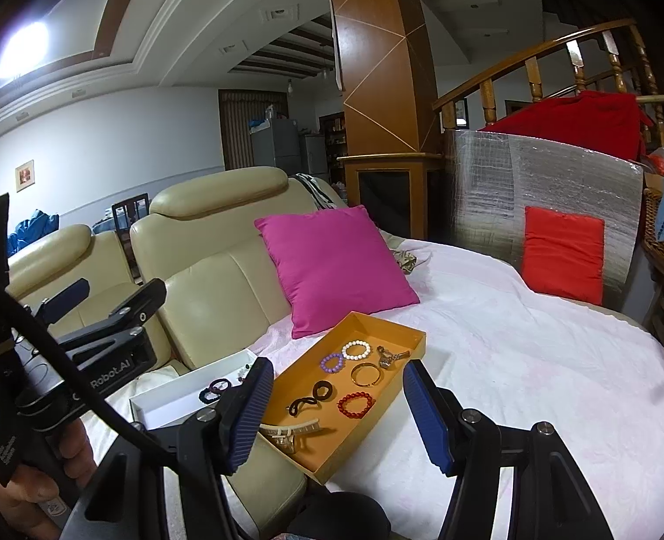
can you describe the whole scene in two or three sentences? it's a living room with a cream leather sofa, a white sheet spread over part of it, and pink and red cushions. an orange tray of bracelets and hair accessories sits in front of the gripper, next to a white tray with a few dark bands. behind them are a wood-panelled column, a staircase railing and a pale wall with a small picture.
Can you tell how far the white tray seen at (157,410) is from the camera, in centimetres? About 43.8 cm.
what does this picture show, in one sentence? a gripper is held over a cream sofa partly covered with a white sheet, where two open trays hold bracelets, hair ties and other small accessories.
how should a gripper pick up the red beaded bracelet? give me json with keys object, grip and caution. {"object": "red beaded bracelet", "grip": "pinch one side of the loop gently between the fingertips and lift straight up", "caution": "don't pull hard or stretch it, since the string could snap"}
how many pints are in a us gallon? there are 8 us pints in a us gallon.
